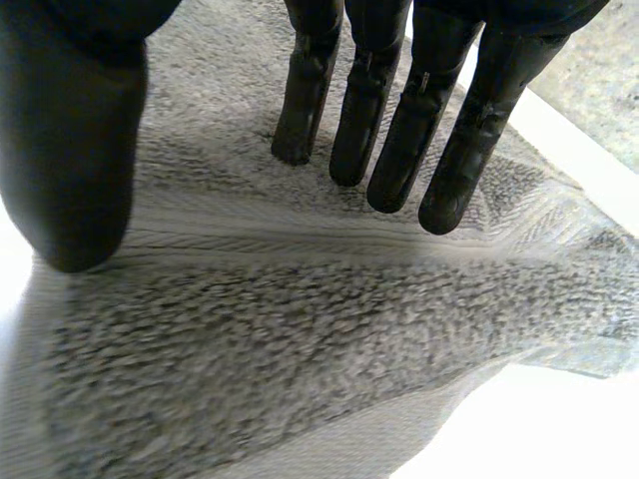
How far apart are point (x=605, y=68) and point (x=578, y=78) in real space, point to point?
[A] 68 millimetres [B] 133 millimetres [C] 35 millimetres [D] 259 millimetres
[C] 35 millimetres
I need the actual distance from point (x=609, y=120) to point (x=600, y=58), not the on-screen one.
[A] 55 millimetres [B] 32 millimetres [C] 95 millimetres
[C] 95 millimetres
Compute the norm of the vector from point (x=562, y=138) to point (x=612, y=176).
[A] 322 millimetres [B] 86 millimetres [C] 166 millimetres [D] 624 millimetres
[B] 86 millimetres
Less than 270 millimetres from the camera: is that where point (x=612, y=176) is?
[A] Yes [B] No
[B] No
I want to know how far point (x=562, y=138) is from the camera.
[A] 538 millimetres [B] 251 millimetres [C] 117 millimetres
[A] 538 millimetres
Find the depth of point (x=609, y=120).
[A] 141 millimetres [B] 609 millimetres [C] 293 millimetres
[B] 609 millimetres
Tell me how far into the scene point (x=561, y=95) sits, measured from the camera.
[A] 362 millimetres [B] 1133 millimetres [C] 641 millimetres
[C] 641 millimetres
